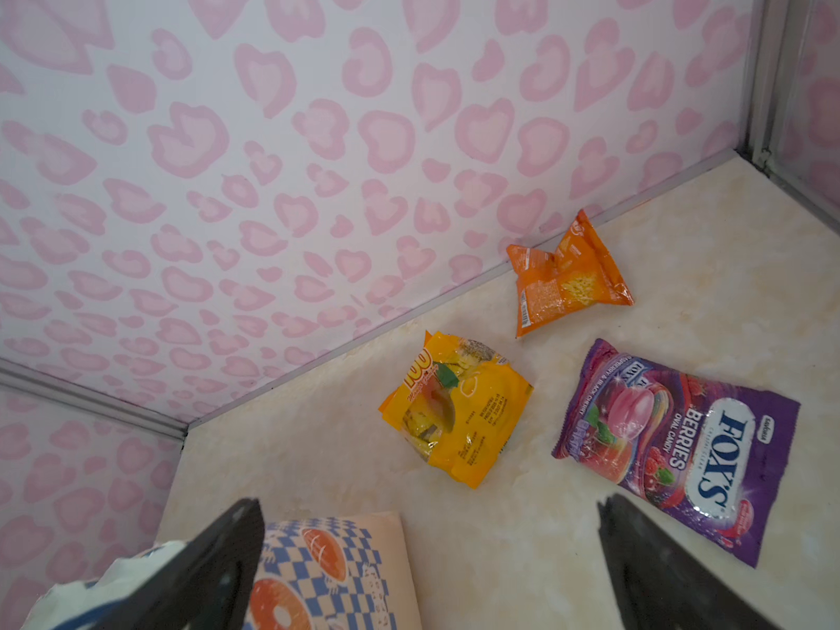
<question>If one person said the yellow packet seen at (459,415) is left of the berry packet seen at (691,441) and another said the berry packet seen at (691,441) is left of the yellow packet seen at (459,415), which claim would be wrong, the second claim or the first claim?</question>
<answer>the second claim</answer>
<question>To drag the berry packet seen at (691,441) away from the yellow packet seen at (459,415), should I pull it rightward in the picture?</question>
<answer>yes</answer>
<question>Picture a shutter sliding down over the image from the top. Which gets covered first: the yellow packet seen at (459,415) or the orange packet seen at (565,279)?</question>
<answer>the orange packet</answer>
